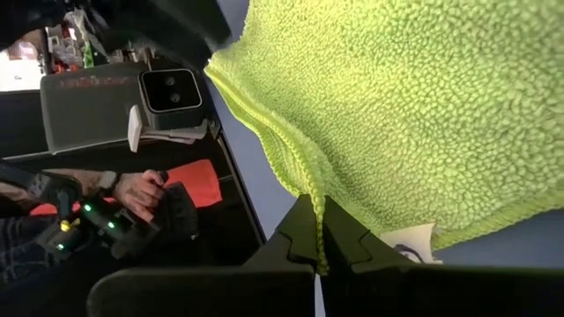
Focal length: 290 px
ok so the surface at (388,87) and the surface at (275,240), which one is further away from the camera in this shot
surface at (388,87)
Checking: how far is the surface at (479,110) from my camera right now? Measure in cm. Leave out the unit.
8.3
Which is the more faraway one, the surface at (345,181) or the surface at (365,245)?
surface at (345,181)
